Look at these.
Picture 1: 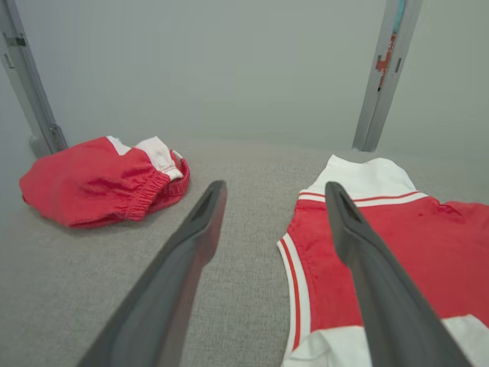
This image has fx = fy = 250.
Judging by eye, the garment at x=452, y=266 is 214 millimetres from the camera.
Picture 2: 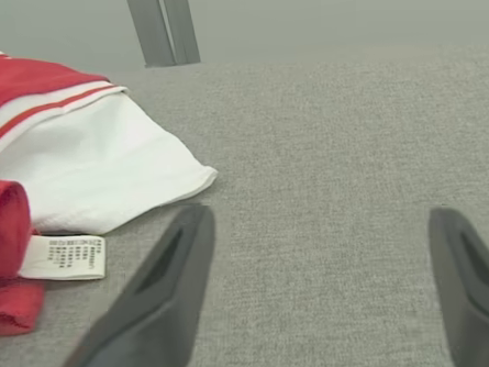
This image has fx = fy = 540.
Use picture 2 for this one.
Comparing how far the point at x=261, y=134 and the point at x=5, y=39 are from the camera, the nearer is the point at x=261, y=134.
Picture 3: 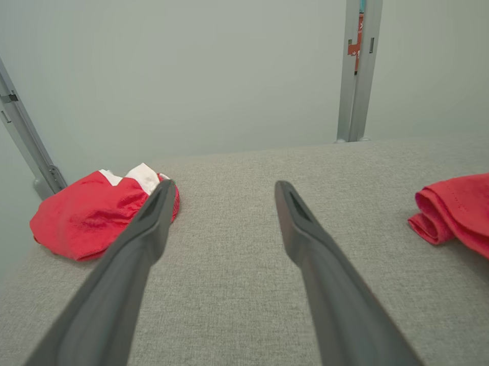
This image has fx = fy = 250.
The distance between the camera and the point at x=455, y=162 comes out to 344 millimetres.
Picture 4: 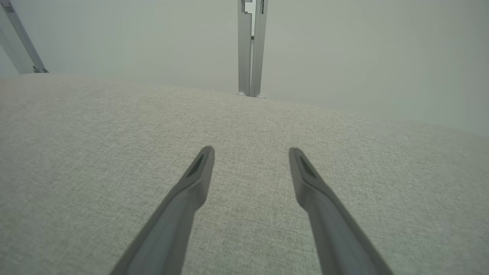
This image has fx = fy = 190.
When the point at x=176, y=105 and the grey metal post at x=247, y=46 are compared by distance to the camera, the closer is the point at x=176, y=105.
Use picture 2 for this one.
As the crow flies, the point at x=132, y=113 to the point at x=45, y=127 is 55 millimetres.
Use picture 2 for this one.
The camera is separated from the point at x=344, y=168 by 272 millimetres.
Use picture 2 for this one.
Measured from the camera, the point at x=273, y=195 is 263 millimetres away.
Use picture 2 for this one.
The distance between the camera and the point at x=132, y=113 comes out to 319 millimetres.
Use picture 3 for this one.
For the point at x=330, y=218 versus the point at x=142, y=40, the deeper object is the point at x=142, y=40.
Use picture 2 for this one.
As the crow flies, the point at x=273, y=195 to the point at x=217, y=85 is 142 millimetres.
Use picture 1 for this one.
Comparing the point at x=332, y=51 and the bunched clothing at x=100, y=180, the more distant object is the point at x=332, y=51.
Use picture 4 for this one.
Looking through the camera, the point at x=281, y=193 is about 156 millimetres away.
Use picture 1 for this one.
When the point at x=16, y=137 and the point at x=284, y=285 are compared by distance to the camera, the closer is the point at x=284, y=285.
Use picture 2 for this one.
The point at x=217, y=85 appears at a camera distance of 380 millimetres.
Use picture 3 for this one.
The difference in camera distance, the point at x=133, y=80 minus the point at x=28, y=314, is 442 millimetres.
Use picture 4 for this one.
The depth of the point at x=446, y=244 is 127 millimetres.
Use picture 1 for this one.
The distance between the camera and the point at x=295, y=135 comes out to 733 millimetres.
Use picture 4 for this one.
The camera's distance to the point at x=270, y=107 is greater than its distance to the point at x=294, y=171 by 201 millimetres.
